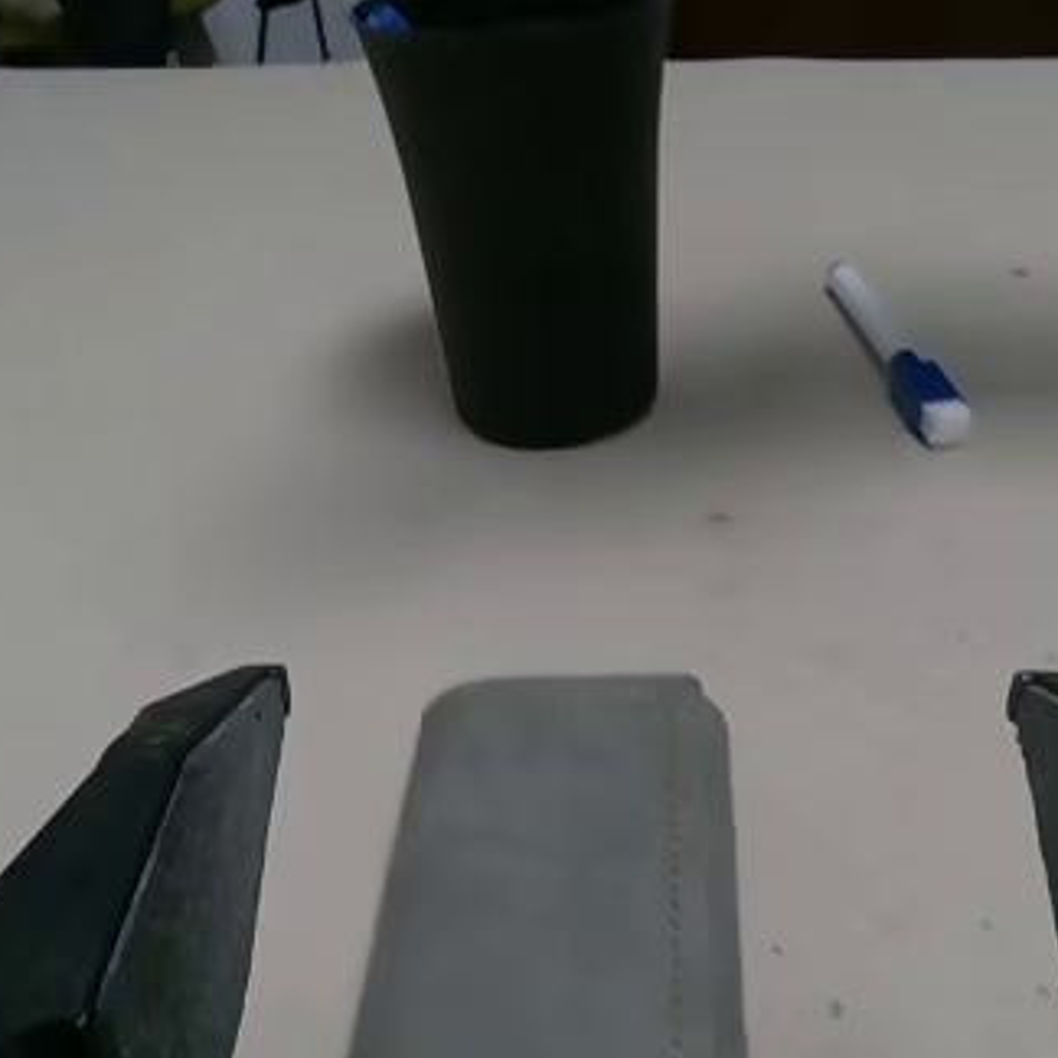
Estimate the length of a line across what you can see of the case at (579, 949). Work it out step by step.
Real size ≈ 5.9 cm
Edges: (377, 930), (741, 965)
Size in pixels = √((741 − 377)² + (965 − 930)²) = 366 px
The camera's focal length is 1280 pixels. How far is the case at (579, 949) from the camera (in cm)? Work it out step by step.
Distance from the camera = focal length × real size ÷ size in pixels = 1280 × 5.9 ÷ 366 = 20.6 cm
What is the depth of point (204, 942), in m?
0.098
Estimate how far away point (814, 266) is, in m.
0.460
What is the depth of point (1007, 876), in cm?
23.1
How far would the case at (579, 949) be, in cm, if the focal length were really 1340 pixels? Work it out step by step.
Distance from the camera = focal length × real size ÷ size in pixels = 1340 × 5.9 ÷ 366 = 21.6 cm
